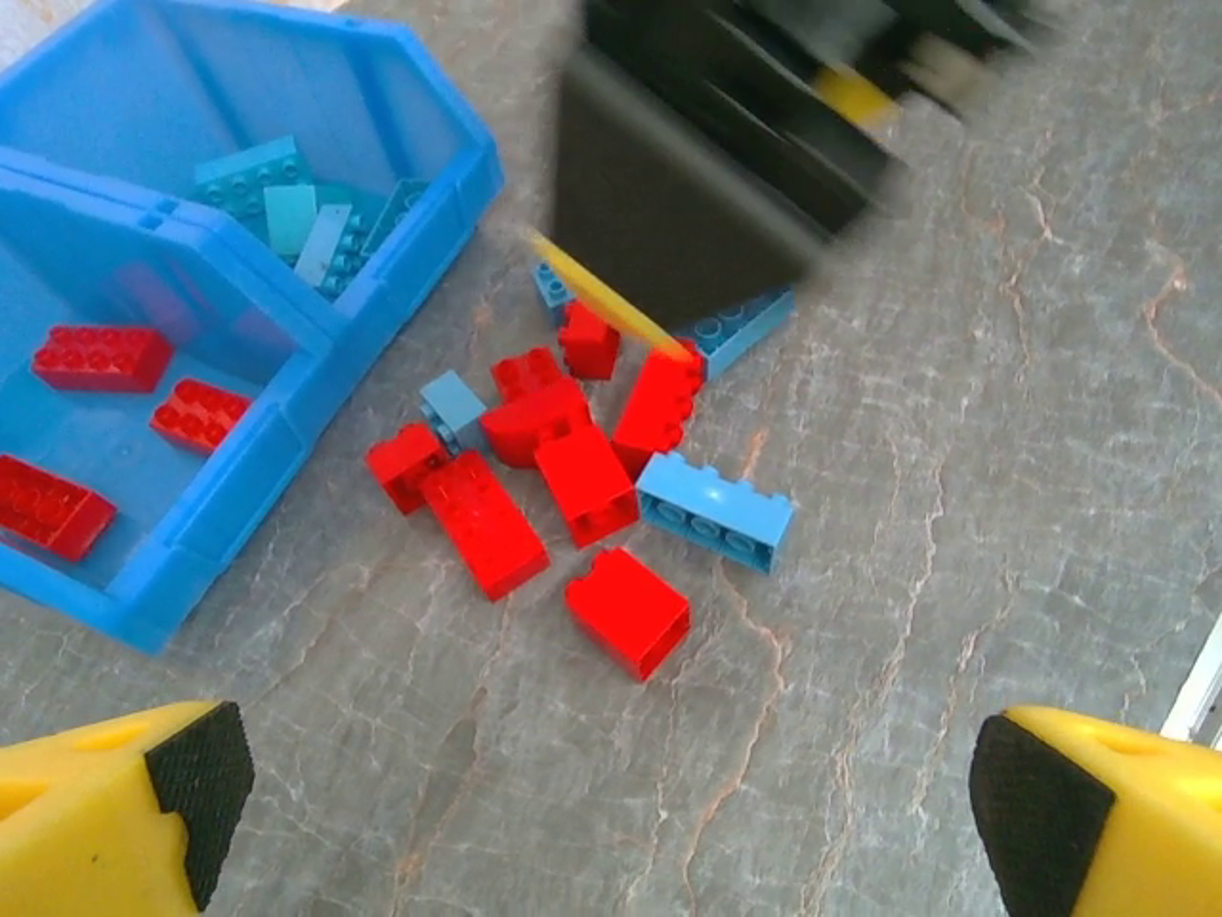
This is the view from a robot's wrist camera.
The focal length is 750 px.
Question: Quick question, how long is the light blue slope brick at (711, 511)? Report lengths in inches.
Answer: about 2.5 in

Question: Do you know how wide the red lego at (625, 606) is? Report lengths in inches.
Answer: about 1.7 in

Question: How far does the light blue slope brick at (711, 511) lie from the point of view of this shot? Report lengths in inches.
Answer: about 12.1 in

Question: If I'm looking through this camera, how far away is the red lego at (625, 606)? Report lengths in inches.
Answer: about 11.5 in

